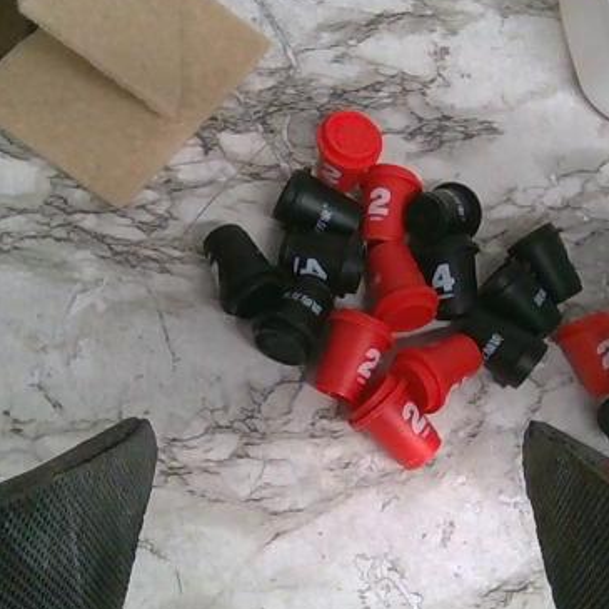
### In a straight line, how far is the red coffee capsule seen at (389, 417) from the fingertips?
17.0 centimeters

